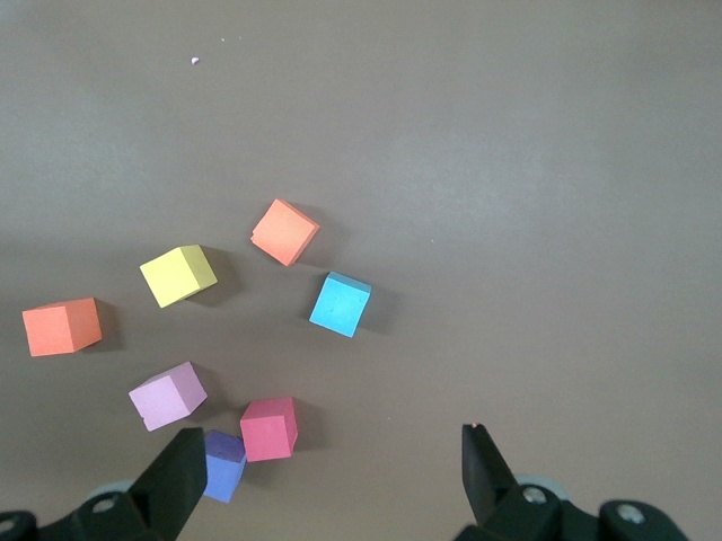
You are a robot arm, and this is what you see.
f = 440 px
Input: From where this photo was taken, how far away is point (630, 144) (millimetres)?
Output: 557 mm
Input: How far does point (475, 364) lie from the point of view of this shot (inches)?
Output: 23.7 in
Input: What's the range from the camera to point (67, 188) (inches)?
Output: 23.6 in
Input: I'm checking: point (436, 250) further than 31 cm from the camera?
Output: yes
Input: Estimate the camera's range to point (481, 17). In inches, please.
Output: 21.6 in
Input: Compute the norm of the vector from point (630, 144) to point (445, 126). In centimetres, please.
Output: 23.9 cm
